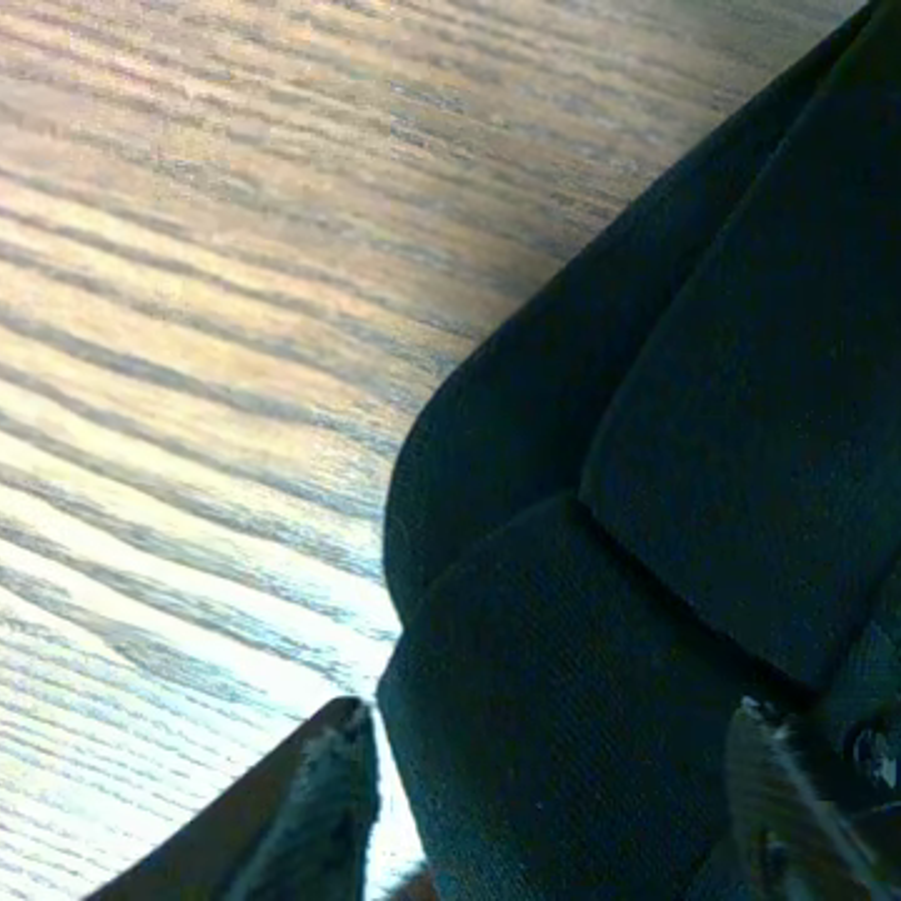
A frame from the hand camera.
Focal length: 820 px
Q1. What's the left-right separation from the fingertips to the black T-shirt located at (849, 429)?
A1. right 4.5 centimetres

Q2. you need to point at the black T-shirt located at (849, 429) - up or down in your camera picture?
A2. up

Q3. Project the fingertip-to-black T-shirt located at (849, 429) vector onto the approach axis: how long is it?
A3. approximately 4.1 centimetres

